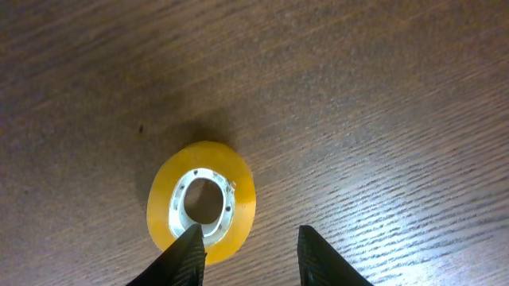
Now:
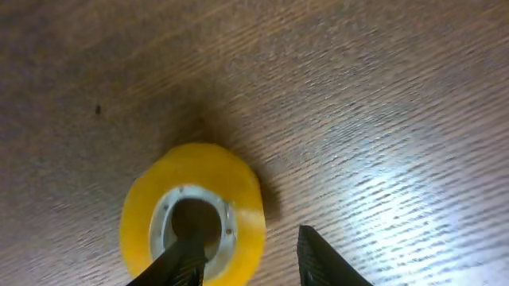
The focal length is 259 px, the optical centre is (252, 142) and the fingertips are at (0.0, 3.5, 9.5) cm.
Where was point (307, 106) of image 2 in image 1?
[292, 134]
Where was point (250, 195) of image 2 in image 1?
[247, 182]
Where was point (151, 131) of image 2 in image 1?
[178, 147]
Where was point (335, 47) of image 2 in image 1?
[313, 93]
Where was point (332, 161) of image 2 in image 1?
[310, 175]
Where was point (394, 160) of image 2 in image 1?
[356, 176]
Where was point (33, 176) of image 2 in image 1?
[86, 176]
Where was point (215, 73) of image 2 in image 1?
[227, 107]
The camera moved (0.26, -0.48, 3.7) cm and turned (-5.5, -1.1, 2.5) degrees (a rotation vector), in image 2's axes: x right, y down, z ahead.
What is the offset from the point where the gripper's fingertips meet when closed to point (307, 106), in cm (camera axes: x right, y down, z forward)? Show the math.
Same point in image 1: (292, 134)
Lens distortion: small
With the camera's turn undone = (292, 134) rotated by (5.5, 1.1, -2.5) degrees = (297, 107)
Disparity in x = 297 - 307 = -10 px
Pixels from centre = 297 - 252 = 45 px
Depth = (focal length · move right - pixels from centre · move ahead) / disparity = (259 · 0.26 - 45 · 3.7) / (-10) = (67.34 - 166.5) / (-10) = -99.16 / (-10) = 9.9 cm
Right of the camera = (x - centre x) · depth / focal length = (307 - 252) · 9.9 / 259 = 2.1 cm
Down from the camera = (y - centre y) · depth / focal length = (106 - 142) · 9.9 / 259 = -1.4 cm
Offset = (right, down, depth) - fingertips = (2.1, -1.4, 9.9) - (0.0, 3.5, 9.5) = (2.1, -4.9, 0.4) cm
Is that point where the fingertips would close? no
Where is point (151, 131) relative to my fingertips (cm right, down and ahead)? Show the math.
Same point in image 1: (178, 147)
Lens distortion: small
With the camera's turn undone = (178, 147) rotated by (5.5, 1.1, -2.5) degrees = (183, 125)
Disparity in x = 183 - 151 = 32 px
Pixels from centre = 183 - 252 = -69 px
Depth = (focal length · move right - pixels from centre · move ahead) / disparity = (259 · 0.26 - (-69) · 3.7) / 32 = (67.34 - (-255.3)) / 32 = 322.64 / 32 = 10.1 cm
Right of the camera = (x - centre x) · depth / focal length = (151 - 252) · 10.1 / 259 = -3.9 cm
Down from the camera = (y - centre y) · depth / focal length = (131 - 142) · 10.1 / 259 = -0.4 cm
Offset = (right, down, depth) - fingertips = (-3.9, -0.4, 10.1) - (0.0, 3.5, 9.5) = (-3.9, -3.9, 0.6) cm
Is that point where the fingertips would close? no
